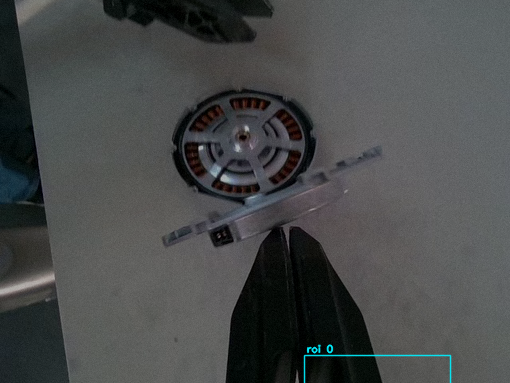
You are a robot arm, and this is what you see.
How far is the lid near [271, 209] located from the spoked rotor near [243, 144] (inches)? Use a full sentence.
Going straight from the lid near [271, 209] to the spoked rotor near [243, 144] covers 3.6 in.
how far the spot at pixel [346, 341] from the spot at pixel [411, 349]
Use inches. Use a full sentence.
In the real scene, the spot at pixel [346, 341] and the spot at pixel [411, 349] are separated by 5.3 in, point to point.
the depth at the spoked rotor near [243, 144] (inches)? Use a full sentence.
Measured from the camera, the spoked rotor near [243, 144] is 7.2 in away.
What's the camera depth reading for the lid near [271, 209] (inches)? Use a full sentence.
Seen from the camera, the lid near [271, 209] lies at a depth of 3.9 in.
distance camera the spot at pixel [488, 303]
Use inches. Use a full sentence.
The image puts the spot at pixel [488, 303] at a depth of 6.7 in.
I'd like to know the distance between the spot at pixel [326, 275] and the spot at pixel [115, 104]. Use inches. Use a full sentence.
The spot at pixel [326, 275] and the spot at pixel [115, 104] are 9.4 in apart.
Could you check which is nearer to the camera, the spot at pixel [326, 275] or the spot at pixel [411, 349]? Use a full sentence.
The nearer to the camera, of the spot at pixel [326, 275] and the spot at pixel [411, 349], is the spot at pixel [326, 275].
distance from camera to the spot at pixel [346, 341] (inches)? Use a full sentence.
Along the camera's viewing axis, the spot at pixel [346, 341] is 2.4 in out.
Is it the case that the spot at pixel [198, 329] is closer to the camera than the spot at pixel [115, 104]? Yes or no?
Yes.
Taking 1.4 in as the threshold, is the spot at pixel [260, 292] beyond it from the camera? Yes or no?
Yes.
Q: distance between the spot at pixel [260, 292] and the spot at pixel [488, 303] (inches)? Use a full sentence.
The spot at pixel [260, 292] and the spot at pixel [488, 303] are 6.6 in apart.
